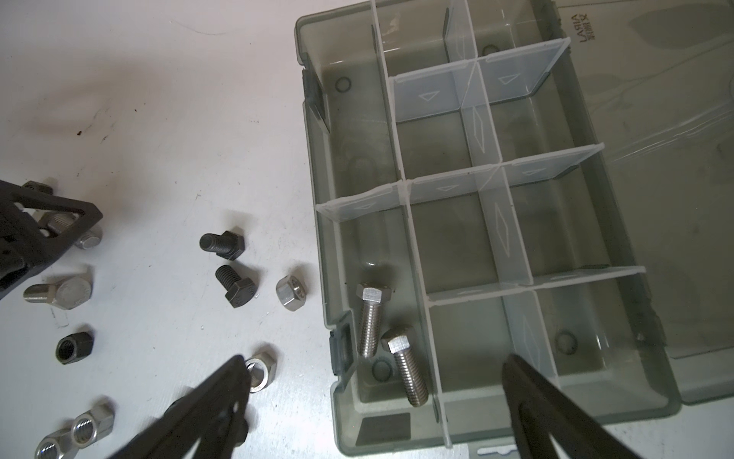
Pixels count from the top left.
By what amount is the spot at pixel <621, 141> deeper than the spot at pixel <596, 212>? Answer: Approx. 0.034 m
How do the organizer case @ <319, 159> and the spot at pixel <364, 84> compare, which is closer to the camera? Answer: The organizer case @ <319, 159>
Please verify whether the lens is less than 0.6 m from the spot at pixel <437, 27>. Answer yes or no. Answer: Yes
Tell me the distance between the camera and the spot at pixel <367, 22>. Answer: Approx. 0.219 m
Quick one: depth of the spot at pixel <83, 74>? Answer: Approx. 0.283 m
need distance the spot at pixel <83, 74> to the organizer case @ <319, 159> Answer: Approx. 0.307 m
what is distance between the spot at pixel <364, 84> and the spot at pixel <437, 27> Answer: Approx. 0.080 m
